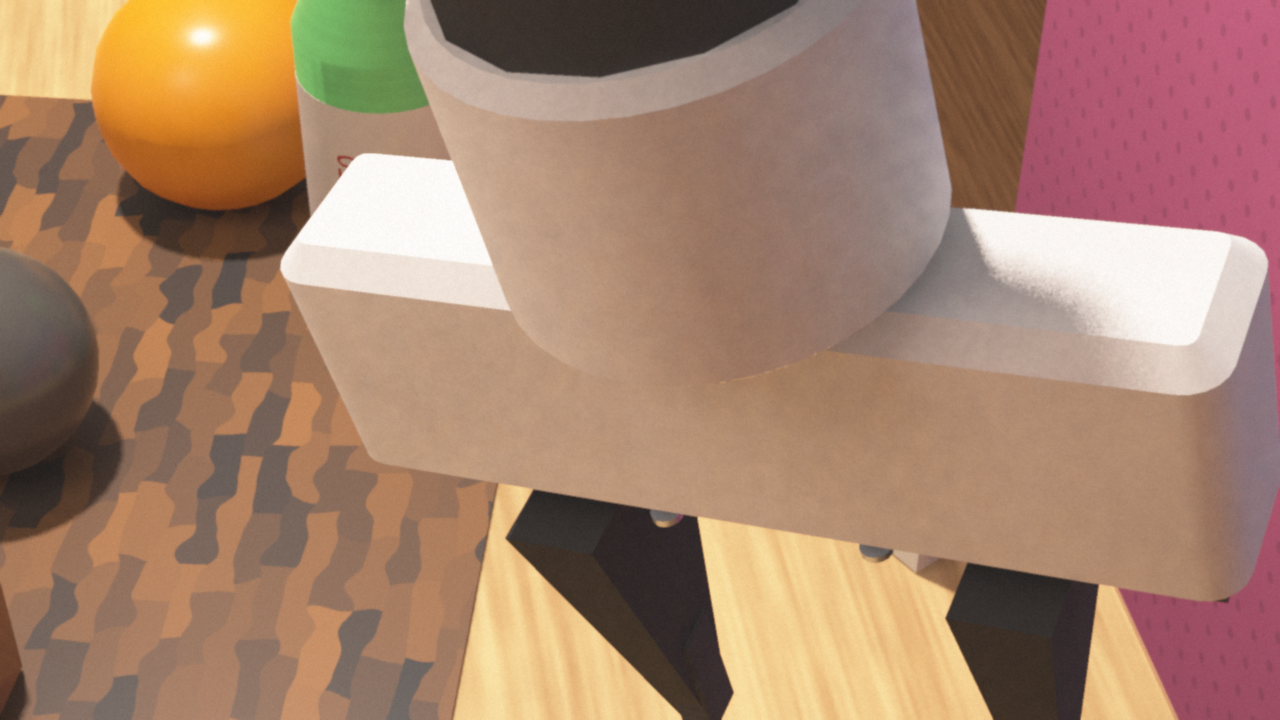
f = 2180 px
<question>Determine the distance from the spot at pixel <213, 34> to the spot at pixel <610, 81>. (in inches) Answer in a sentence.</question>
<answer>They're about 18.4 inches apart.</answer>
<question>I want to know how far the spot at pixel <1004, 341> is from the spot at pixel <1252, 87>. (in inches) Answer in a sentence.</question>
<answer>The distance is about 24.7 inches.</answer>
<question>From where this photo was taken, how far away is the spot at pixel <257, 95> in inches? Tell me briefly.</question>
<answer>Maybe 27.2 inches.</answer>
